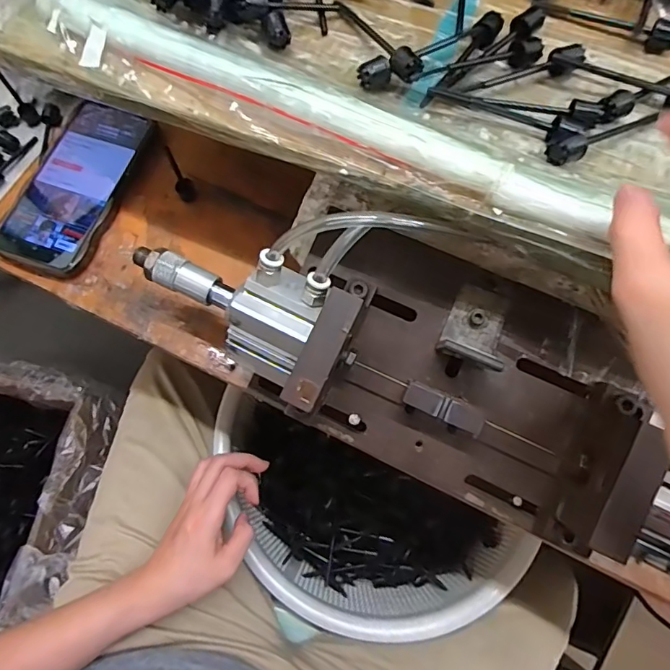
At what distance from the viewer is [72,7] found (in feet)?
0.906

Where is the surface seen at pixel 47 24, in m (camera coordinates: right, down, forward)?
(-0.176, -0.190, 0.280)

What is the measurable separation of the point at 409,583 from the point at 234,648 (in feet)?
0.724

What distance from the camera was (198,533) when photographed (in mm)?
411

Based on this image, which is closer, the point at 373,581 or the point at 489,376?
the point at 489,376

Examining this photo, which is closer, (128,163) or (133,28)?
(133,28)

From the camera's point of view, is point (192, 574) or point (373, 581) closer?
point (192, 574)

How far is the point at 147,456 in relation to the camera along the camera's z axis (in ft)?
1.640

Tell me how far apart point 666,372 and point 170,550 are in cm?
38.2

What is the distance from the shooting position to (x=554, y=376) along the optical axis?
0.325 metres

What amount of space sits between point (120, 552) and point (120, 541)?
0.010 m

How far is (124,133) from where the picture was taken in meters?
0.416

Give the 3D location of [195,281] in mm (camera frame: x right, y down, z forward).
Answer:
(-92, -36, 313)

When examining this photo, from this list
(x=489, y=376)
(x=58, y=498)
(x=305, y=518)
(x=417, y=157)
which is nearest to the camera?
(x=417, y=157)

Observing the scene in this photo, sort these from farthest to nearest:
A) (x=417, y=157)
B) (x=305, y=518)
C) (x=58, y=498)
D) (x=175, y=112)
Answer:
(x=58, y=498), (x=305, y=518), (x=175, y=112), (x=417, y=157)

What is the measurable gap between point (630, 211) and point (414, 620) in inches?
16.87

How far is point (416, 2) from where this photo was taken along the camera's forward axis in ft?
0.998

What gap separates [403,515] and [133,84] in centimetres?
46.1

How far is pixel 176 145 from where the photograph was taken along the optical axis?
0.415 metres

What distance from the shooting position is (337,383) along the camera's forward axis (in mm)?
340

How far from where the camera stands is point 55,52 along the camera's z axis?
0.922 ft

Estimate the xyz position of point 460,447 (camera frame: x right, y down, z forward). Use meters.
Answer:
(0.083, 0.074, 0.331)

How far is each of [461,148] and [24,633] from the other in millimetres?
444
